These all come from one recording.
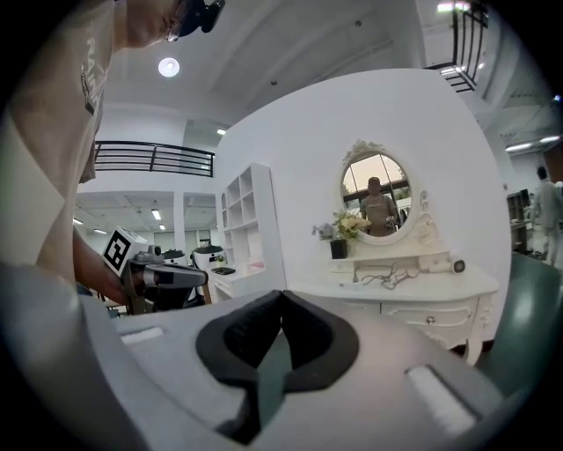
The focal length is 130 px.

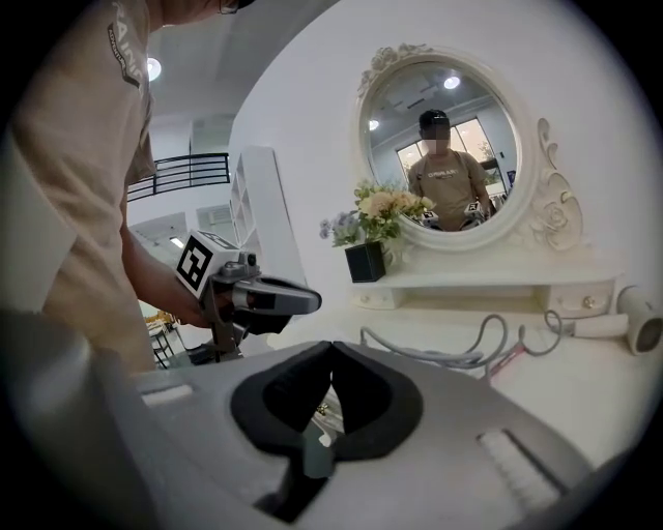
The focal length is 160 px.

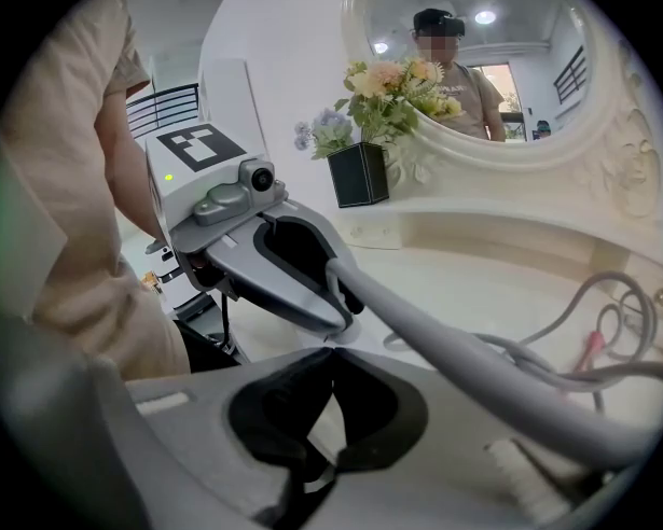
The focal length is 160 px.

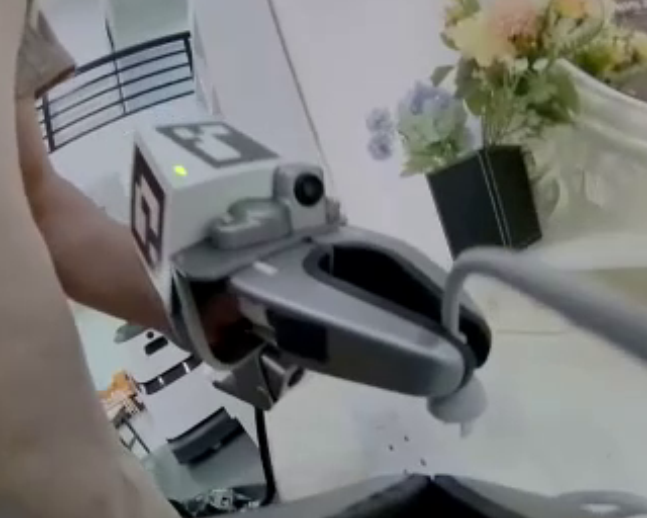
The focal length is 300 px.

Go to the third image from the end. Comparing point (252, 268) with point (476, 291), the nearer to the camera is point (252, 268).
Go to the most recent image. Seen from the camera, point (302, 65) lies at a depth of 966 millimetres.
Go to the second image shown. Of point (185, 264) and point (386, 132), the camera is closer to point (185, 264).
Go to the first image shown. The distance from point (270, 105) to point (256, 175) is 1175 millimetres.
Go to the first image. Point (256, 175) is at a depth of 1403 millimetres.
